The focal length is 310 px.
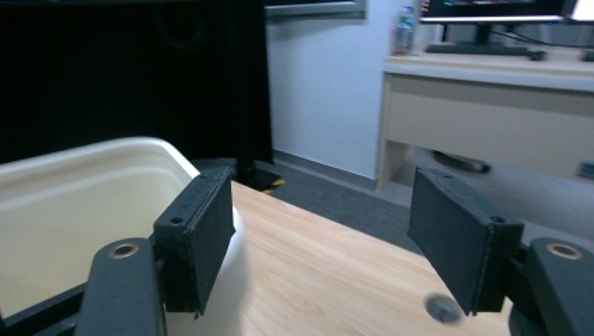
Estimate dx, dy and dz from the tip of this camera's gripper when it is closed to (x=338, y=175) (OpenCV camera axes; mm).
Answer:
(238, 41, 1685)

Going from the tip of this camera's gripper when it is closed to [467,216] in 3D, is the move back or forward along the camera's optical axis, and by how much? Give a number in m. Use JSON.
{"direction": "back", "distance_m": 0.039}

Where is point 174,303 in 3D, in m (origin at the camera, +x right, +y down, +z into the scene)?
(-0.029, 0.032, 0.072)

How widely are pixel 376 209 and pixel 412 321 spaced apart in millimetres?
1170

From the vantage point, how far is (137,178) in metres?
0.24

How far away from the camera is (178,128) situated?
1554 millimetres

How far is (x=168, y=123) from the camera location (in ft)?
4.92

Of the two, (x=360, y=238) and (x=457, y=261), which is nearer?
(x=457, y=261)

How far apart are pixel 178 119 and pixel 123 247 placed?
1.60m

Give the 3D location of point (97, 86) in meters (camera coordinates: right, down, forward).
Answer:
(-0.789, -0.323, 1.198)

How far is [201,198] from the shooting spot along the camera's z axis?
0.08 m

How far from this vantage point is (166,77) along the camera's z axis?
1.42m

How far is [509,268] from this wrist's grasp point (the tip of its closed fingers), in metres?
0.06

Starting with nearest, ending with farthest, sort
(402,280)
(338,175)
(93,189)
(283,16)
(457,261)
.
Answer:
(457,261), (93,189), (402,280), (283,16), (338,175)

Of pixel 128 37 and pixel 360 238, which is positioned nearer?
pixel 360 238

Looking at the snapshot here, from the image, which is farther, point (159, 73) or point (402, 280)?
point (159, 73)

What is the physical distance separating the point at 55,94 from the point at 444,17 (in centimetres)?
173.4

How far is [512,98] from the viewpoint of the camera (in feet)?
3.78

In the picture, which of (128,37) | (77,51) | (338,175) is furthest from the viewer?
(338,175)

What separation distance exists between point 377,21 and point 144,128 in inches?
45.54

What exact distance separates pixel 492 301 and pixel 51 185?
0.834 ft

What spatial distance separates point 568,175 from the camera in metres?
1.14

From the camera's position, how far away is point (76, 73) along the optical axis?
112.9 cm

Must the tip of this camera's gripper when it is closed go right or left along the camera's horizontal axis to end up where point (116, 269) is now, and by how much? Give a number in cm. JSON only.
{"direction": "left", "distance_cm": 4.4}

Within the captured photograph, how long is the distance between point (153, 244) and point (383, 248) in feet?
1.67

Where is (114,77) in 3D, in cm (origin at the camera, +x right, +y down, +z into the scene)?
(-74.7, -36.9, 123.9)

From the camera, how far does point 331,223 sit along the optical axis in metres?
0.59
